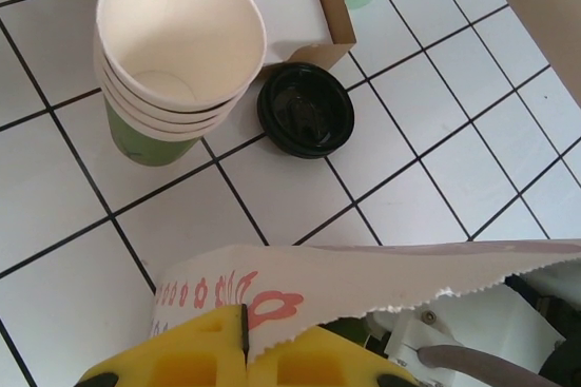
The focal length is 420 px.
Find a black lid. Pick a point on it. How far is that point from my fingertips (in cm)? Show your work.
Where the fingertips would meet: pixel (247, 327), depth ≈ 9.4 cm
Black lid: pixel (305, 110), depth ≈ 39.1 cm
Ahead = object depth − fingertip depth = 39.1 − 9.4 = 29.7 cm
Right of the fingertips ≈ 5.8 cm
Down from the fingertips ≈ -9.5 cm
Straight-line distance = √(ahead² + right² + down²) = √(29.7² + 5.8² + (-9.5)²) = 31.7 cm
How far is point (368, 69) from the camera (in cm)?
45.4
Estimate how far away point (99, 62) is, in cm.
21.7
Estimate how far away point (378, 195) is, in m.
0.41
